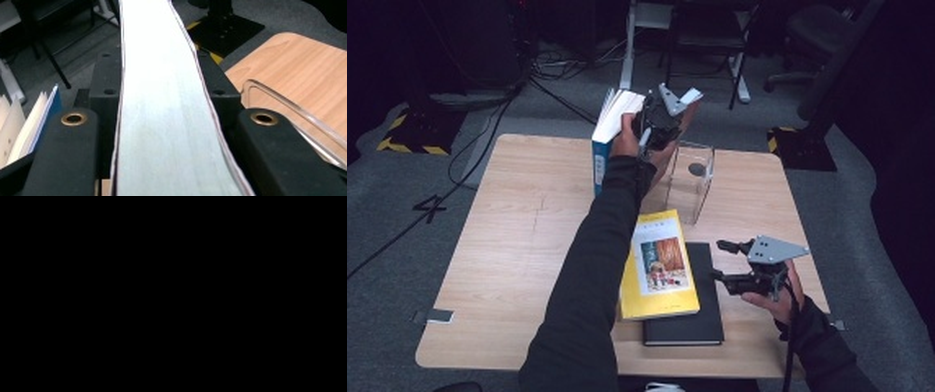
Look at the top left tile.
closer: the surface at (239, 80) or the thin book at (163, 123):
thin book at (163, 123)
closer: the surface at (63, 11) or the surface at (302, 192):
surface at (302, 192)
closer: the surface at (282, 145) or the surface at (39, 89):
surface at (282, 145)
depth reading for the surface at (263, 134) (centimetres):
7.3
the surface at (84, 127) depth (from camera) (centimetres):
7.0
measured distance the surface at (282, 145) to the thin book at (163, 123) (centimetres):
2.7
